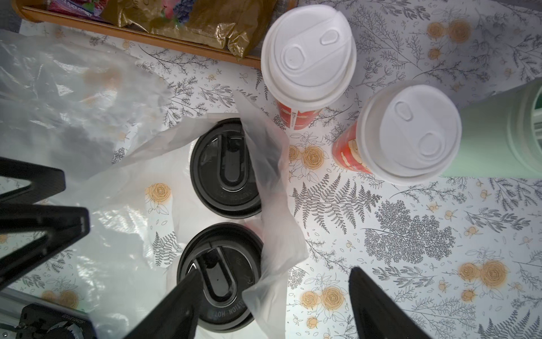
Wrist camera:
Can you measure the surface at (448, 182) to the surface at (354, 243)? 0.196 metres
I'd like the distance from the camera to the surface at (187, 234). 0.354 metres
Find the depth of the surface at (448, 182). 0.338 metres
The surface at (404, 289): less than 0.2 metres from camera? no
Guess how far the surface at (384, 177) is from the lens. 0.178 metres
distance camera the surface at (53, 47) 0.369 metres
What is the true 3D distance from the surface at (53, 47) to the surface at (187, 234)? 0.431 metres
